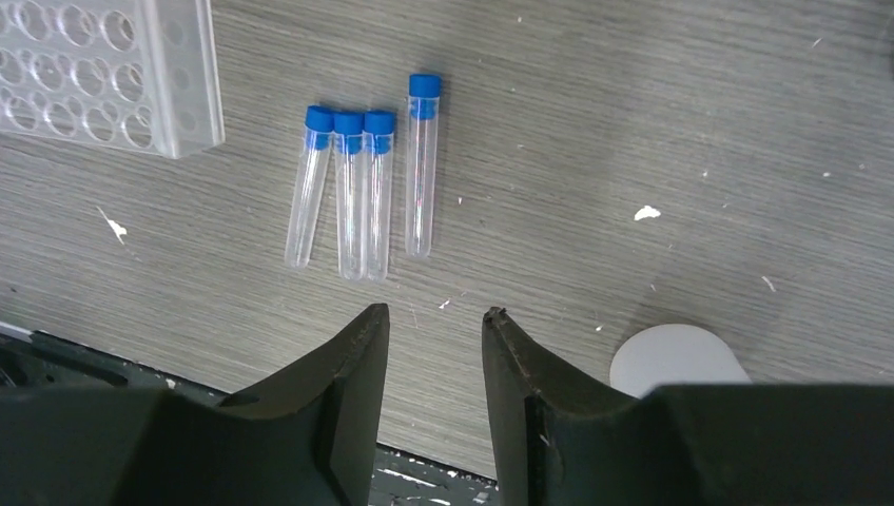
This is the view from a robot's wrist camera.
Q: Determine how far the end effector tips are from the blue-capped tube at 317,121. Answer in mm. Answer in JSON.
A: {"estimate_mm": 104}
